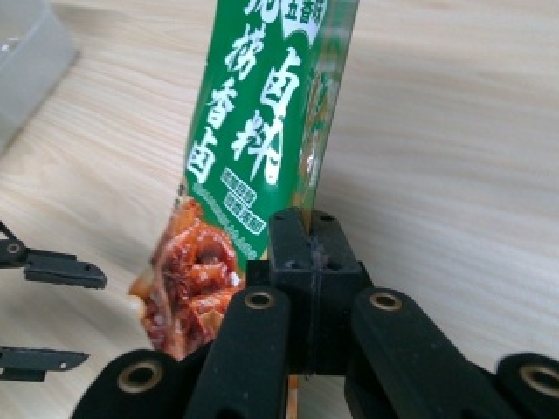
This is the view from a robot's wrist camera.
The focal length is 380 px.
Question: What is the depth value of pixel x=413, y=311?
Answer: 6.8 cm.

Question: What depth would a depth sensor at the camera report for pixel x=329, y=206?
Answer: 23.5 cm.

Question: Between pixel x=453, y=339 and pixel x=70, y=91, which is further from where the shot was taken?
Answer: Pixel x=70, y=91.

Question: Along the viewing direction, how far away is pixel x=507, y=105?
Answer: 22.9 cm.

